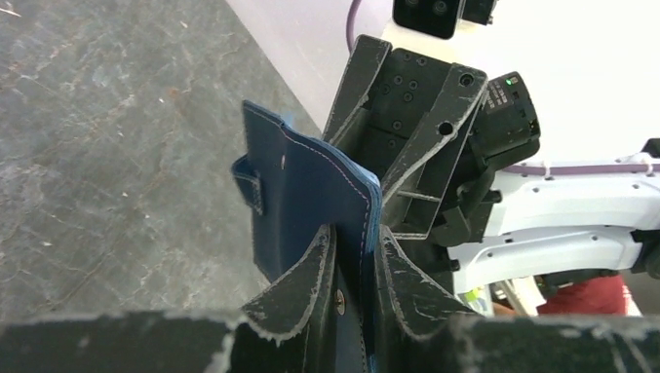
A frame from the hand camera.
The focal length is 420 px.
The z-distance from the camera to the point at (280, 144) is 16.6 cm.
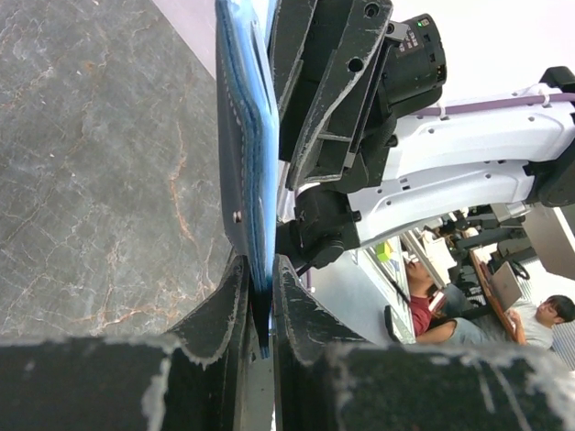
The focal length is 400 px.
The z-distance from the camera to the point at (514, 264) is 377.1 cm.
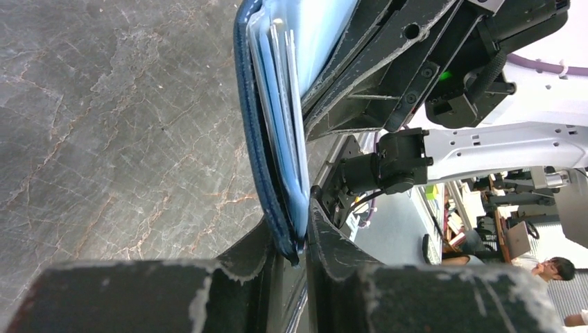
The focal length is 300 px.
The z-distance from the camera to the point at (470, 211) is 135.6 cm.
